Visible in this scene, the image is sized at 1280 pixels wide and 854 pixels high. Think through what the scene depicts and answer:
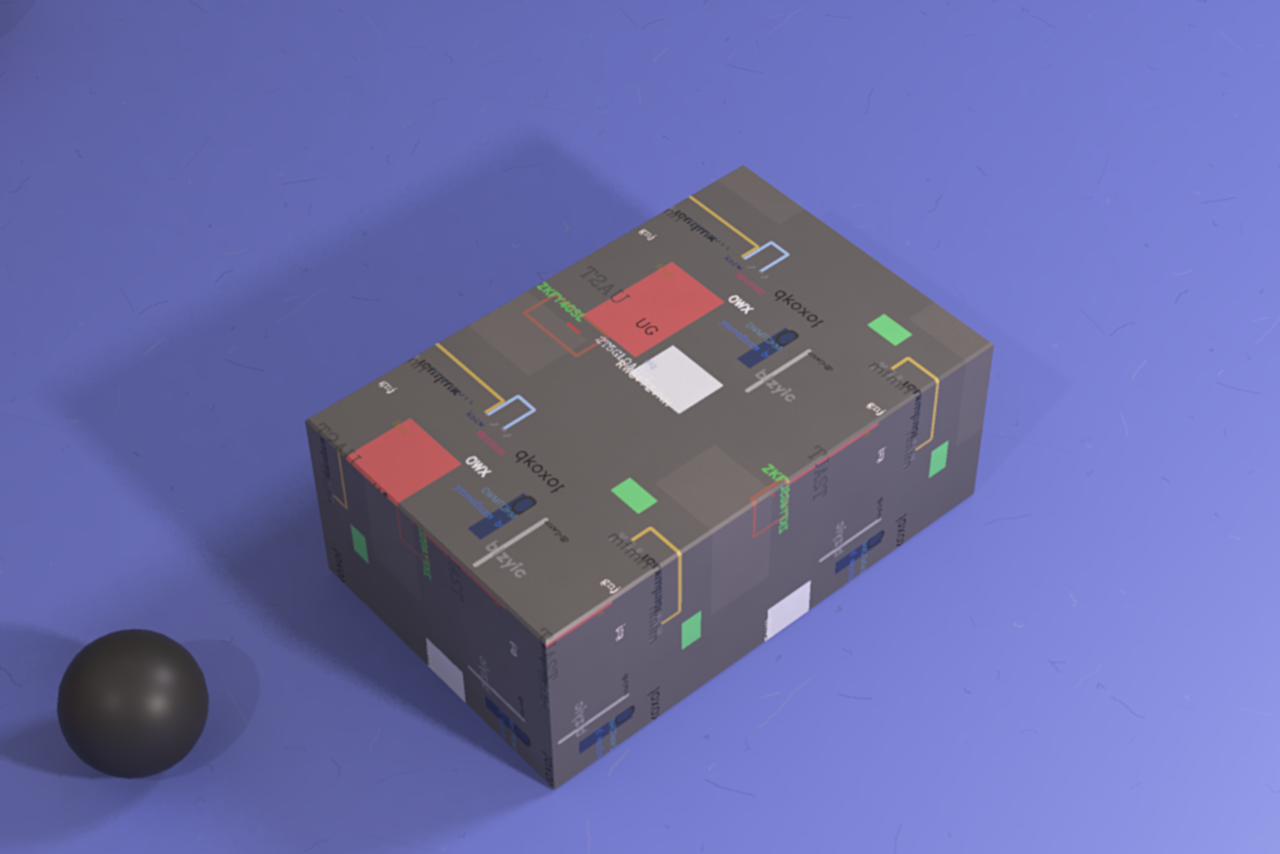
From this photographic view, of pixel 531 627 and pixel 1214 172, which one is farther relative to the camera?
pixel 1214 172

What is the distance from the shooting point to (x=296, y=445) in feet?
2.403

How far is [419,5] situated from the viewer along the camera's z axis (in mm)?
886

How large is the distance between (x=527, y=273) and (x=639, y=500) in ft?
0.571

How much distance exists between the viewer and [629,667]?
633mm

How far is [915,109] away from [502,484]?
0.277 meters

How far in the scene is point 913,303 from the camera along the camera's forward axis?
68.0cm

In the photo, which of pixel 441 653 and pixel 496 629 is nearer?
pixel 496 629

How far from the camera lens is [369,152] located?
0.828 meters

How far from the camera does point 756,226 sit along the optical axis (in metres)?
0.704

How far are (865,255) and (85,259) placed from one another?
0.267 m

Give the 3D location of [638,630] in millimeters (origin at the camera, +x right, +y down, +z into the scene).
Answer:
(0, 53, 625)

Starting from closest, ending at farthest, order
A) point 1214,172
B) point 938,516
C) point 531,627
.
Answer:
point 531,627 < point 938,516 < point 1214,172

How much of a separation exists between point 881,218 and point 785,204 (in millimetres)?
99

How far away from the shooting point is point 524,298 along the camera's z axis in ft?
2.243

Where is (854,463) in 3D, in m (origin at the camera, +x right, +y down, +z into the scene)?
(0.059, 0.010, 0.653)

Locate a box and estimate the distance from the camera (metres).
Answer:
(648, 465), 0.638 metres

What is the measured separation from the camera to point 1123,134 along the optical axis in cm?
83.1
